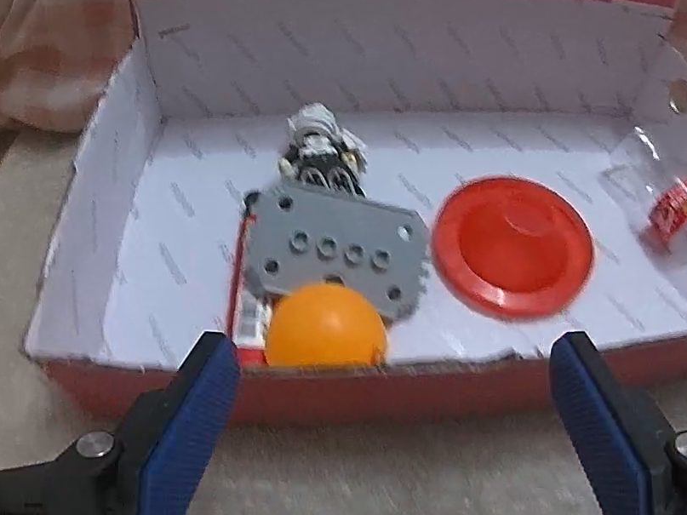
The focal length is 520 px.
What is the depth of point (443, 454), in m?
0.162
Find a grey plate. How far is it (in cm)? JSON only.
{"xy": [339, 246], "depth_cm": 18.6}
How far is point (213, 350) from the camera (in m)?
0.104
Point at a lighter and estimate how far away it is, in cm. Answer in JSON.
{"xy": [251, 311], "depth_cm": 17.8}
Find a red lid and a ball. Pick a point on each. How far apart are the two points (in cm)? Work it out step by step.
Red lid: pixel (512, 246), depth ≈ 20.4 cm
Ball: pixel (327, 324), depth ≈ 15.2 cm
Difference in the image plane ≈ 7.0 cm
Depth difference = 20.4 - 15.2 = 5.2 cm
Total distance = √(difference in the image plane² + depth difference²) = √(7.0² + 5.2²) = 8.7 cm
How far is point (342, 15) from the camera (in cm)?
23.0
